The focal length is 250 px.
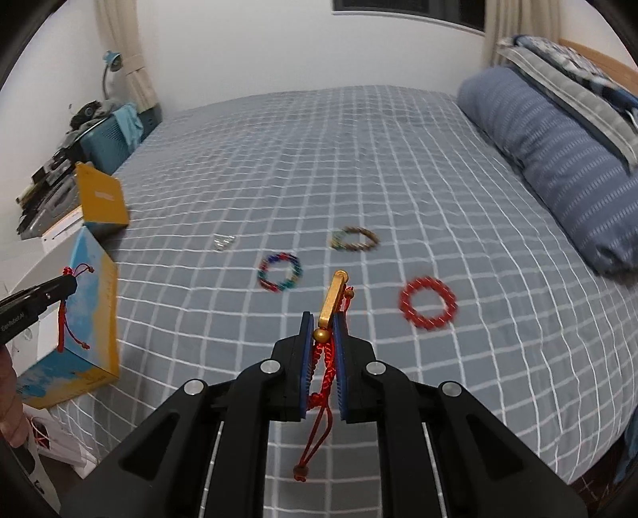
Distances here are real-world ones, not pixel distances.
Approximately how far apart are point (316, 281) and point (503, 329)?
0.819 feet

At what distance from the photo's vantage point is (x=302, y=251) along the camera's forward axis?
0.349 m

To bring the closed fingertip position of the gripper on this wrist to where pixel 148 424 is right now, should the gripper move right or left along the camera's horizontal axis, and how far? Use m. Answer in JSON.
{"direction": "left", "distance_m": 0.048}

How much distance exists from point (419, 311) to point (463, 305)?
0.061m

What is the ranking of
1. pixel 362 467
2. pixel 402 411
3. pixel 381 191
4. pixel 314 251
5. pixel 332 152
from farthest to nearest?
pixel 332 152, pixel 381 191, pixel 314 251, pixel 362 467, pixel 402 411

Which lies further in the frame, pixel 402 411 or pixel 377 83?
pixel 377 83

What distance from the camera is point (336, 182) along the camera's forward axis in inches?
18.97

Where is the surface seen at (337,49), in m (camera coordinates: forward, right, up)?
(0.762, 0.048, 0.900)

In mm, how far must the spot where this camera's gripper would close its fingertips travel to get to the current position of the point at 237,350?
170

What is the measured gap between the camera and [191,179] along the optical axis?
1.836 feet

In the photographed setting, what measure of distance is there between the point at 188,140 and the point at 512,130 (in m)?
1.108

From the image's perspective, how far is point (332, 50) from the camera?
769 mm

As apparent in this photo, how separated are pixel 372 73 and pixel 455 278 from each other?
1.001 m

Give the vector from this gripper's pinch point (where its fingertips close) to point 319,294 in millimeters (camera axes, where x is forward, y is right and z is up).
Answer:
(165, -9, -5)

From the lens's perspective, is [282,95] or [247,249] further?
[282,95]

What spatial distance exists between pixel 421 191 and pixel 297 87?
33.44 inches

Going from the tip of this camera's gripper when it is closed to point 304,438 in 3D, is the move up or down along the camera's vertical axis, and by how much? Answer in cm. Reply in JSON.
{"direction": "down", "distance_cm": 13.4}

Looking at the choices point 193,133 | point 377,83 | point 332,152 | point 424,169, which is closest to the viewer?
point 424,169

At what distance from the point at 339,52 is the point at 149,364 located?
1.193 m

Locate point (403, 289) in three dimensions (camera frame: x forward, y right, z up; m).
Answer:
(0.290, 0.095, -0.037)

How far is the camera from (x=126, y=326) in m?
0.266

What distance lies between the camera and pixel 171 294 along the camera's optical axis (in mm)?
304

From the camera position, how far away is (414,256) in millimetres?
324

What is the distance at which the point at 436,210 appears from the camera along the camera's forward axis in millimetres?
399

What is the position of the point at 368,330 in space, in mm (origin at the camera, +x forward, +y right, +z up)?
(260, 47, -78)

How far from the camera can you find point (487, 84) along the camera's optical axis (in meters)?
0.520

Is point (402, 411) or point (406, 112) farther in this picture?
point (406, 112)
